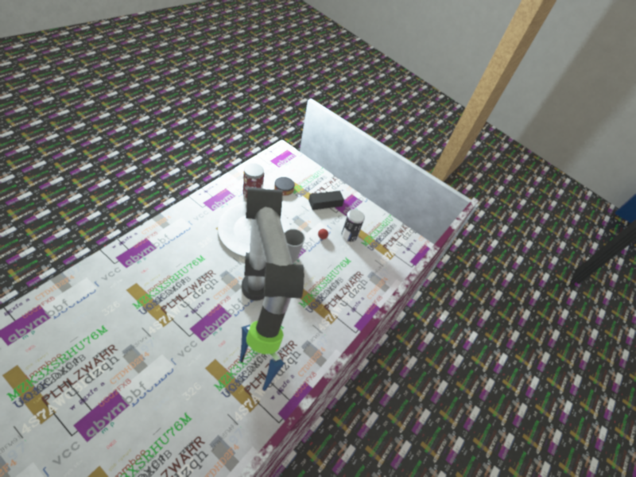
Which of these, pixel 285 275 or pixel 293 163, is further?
pixel 293 163

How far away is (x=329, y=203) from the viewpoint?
1633 mm

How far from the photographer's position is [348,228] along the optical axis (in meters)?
1.511

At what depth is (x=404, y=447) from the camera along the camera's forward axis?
1721mm

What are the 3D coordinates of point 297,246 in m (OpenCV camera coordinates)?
(-0.069, 0.028, 1.376)

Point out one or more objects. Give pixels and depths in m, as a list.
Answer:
- can [352,225]: 1.489 m
- jar [253,177]: 1.518 m
- cup [294,239]: 1.450 m
- block [326,199]: 1.626 m

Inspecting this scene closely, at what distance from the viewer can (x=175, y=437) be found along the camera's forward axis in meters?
1.064

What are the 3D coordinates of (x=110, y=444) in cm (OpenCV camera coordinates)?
(-52.6, 52.4, 103.0)

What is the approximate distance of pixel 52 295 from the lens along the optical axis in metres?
1.244

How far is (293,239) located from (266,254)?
1.872 ft

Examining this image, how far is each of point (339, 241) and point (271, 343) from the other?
28.27 inches

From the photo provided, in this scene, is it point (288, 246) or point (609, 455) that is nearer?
point (288, 246)

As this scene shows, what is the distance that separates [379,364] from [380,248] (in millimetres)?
667

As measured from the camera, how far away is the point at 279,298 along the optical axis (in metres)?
0.865

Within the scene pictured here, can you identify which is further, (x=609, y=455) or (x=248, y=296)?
(x=609, y=455)

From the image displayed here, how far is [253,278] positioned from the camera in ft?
4.186

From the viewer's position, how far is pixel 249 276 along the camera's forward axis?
128.8 centimetres

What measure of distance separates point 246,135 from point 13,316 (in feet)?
6.246
